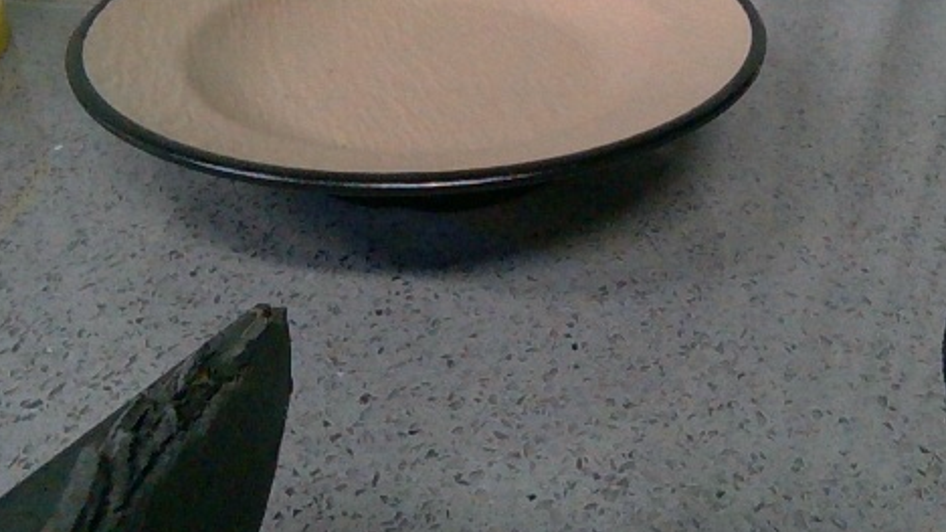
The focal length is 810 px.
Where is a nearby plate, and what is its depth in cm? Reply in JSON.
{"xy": [413, 41], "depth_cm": 31.3}
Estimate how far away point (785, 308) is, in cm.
21.8
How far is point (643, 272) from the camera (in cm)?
23.0
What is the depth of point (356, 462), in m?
0.173
